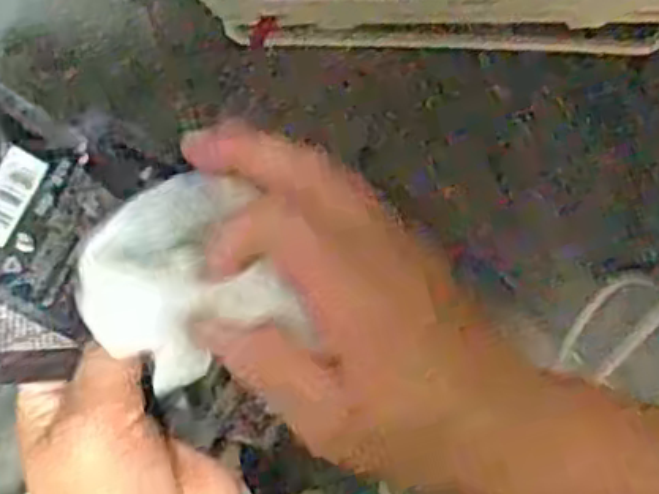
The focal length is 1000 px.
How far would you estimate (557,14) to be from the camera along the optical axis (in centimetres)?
56.5

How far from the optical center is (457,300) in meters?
0.558

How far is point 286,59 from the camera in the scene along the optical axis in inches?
21.74

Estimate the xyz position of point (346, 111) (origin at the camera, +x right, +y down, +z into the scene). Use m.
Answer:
(0.010, -0.077, 0.565)

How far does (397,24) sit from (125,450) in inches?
12.51

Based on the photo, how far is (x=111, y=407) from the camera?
33.7 cm

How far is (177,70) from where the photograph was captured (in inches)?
21.40

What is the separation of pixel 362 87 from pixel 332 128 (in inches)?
1.14

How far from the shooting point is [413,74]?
56.9 centimetres

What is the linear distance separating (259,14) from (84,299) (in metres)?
0.255

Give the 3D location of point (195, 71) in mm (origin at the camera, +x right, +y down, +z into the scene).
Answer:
(-73, -96, 545)

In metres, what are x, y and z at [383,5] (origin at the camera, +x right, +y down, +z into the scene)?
(0.030, -0.136, 0.559)

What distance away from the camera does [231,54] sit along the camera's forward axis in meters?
0.545

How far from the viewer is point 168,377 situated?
34.2cm

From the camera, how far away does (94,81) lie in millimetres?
534
